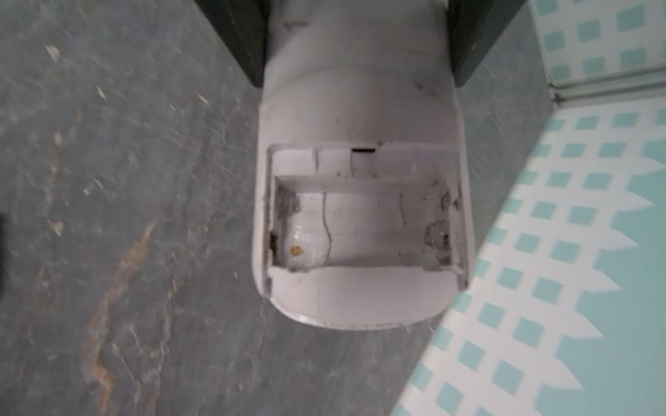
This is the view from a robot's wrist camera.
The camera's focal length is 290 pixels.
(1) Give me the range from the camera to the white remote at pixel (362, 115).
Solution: roughly 8.0 cm
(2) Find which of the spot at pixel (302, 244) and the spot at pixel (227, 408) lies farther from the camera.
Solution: the spot at pixel (227, 408)
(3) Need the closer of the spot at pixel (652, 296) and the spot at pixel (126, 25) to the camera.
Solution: the spot at pixel (126, 25)
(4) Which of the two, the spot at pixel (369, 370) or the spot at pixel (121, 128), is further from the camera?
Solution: the spot at pixel (369, 370)
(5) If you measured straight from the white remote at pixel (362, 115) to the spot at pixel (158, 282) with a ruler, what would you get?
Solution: roughly 19.7 cm
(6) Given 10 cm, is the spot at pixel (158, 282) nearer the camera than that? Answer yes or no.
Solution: no
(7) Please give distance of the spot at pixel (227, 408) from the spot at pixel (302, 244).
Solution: roughly 23.5 cm
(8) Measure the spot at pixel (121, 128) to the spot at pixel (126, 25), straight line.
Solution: roughly 5.6 cm
